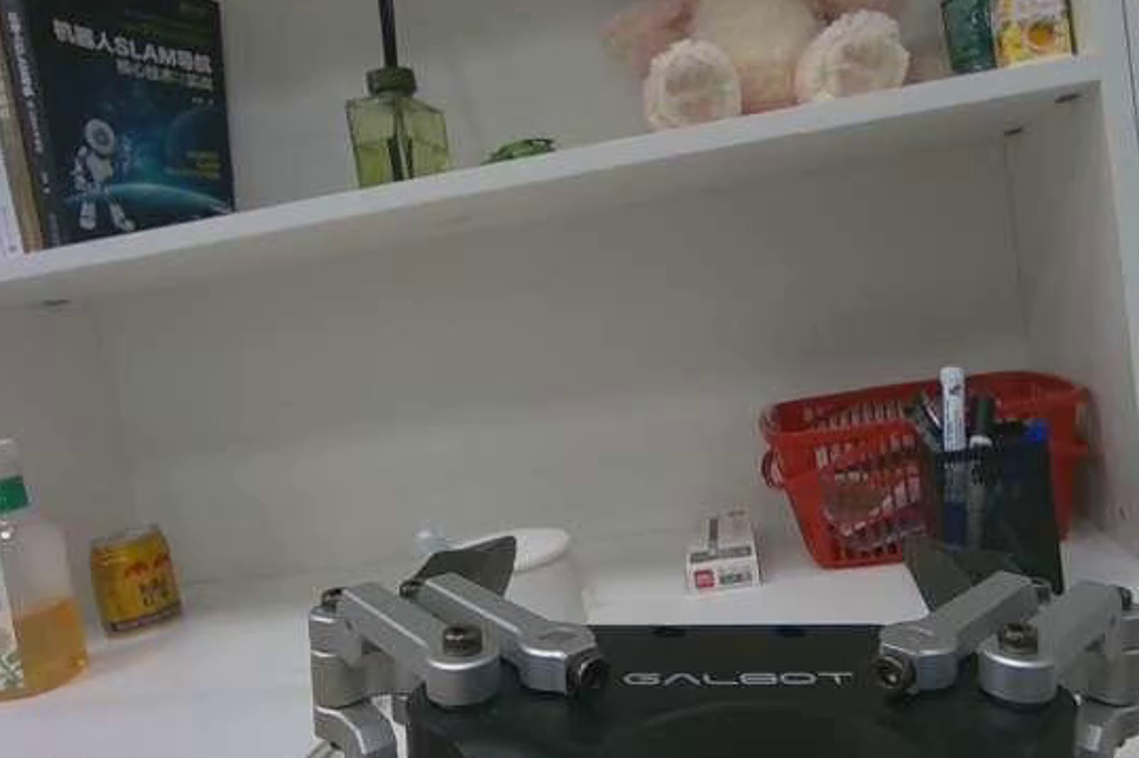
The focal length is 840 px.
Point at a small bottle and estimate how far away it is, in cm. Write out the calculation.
Pixel: (400, 138)
Edge pixels: (352, 131), (442, 117)
Size in the image = √((442 - 352)² + (131 - 117)²) = 91 px
True size ≈ 7.7 cm
Distance = focal length · true size / size in the image = 840 · 7.7 / 91 = 71.1 cm
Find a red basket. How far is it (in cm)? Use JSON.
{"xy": [850, 465], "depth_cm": 62.4}
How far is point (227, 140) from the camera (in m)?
0.847
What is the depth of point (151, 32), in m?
0.773
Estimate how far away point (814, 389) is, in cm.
80.0
